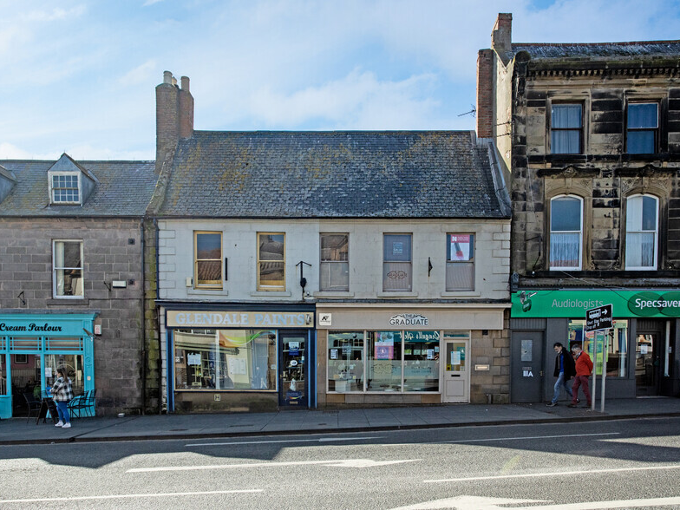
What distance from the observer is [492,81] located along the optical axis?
1690cm

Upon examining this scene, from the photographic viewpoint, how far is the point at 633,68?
48.1 feet

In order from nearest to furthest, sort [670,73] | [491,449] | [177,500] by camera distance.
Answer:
1. [177,500]
2. [491,449]
3. [670,73]

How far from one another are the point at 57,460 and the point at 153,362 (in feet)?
17.0

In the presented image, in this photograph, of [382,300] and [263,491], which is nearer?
[263,491]

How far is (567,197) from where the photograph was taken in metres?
15.2

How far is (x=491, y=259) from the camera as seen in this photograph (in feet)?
49.1

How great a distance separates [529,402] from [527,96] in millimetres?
10140

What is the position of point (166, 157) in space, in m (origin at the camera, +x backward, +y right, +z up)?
(-16.85, -6.43, 3.62)

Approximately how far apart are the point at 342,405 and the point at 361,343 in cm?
217

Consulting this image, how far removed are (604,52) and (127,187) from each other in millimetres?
18016

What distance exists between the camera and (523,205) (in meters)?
15.0

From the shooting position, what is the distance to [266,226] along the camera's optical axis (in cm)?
1516

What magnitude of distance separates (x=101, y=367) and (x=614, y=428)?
50.0 feet

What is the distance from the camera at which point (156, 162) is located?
665 inches

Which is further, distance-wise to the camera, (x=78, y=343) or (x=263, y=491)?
(x=78, y=343)

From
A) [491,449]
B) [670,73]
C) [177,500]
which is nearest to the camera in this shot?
[177,500]

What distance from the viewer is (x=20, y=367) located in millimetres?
15293

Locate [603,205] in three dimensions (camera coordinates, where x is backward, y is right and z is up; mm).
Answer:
(-14941, 8633, 1635)

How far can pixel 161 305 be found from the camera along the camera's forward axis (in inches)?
592

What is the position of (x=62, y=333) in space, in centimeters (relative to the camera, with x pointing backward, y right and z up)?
(-1505, -920, -261)

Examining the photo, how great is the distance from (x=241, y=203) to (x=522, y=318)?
10.2 m

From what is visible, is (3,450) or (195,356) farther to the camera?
(195,356)
